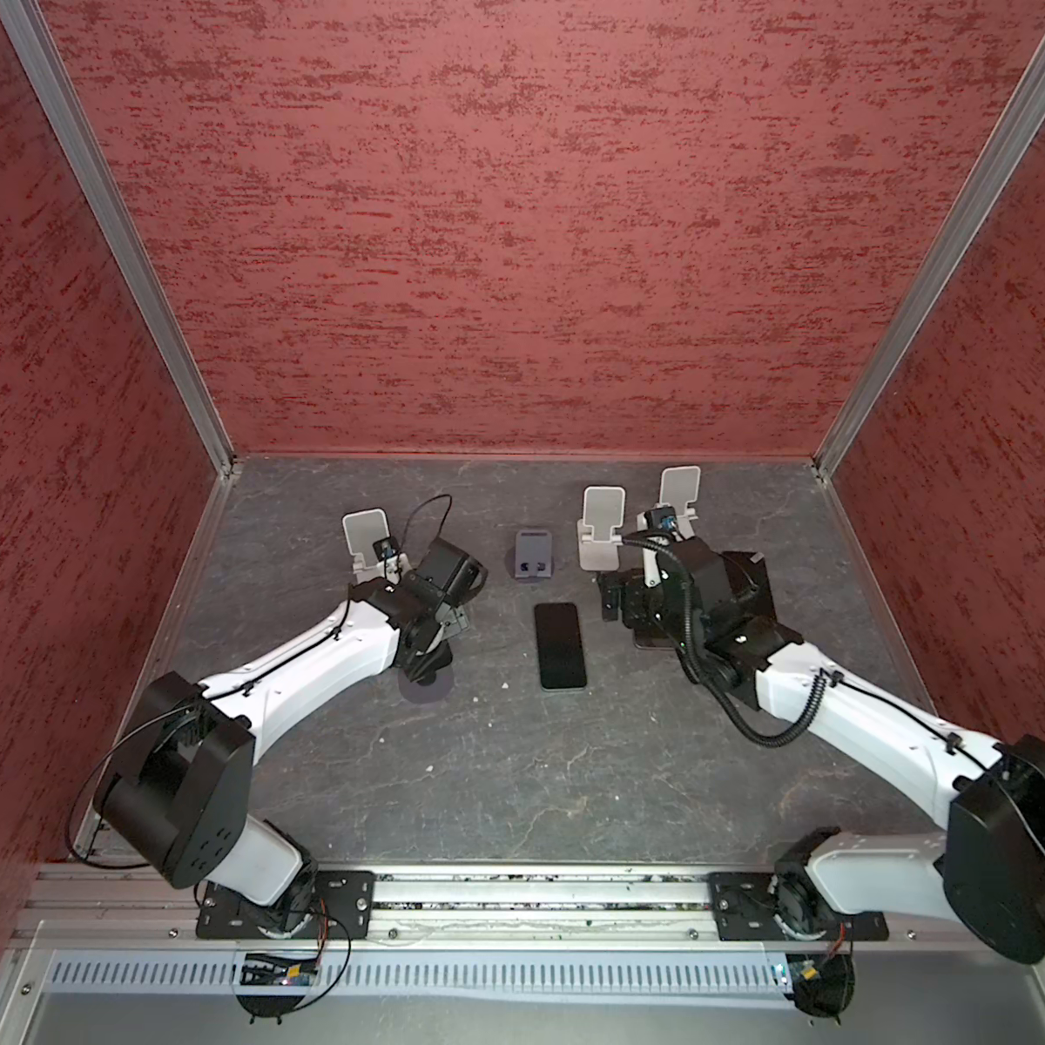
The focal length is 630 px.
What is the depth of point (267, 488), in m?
1.19
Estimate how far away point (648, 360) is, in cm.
108.5
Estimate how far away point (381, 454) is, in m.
1.26
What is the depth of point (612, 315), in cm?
101.4
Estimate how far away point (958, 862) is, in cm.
44.5
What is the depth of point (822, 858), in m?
0.64
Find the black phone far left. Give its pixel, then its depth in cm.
(565, 667), 95.1 cm
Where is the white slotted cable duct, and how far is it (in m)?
(491, 983), 0.717 m
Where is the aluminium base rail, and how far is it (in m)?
(69, 910), 0.773 m
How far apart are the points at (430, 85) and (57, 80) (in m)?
0.45
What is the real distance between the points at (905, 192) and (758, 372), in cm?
32.3
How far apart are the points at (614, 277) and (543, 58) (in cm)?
30.7
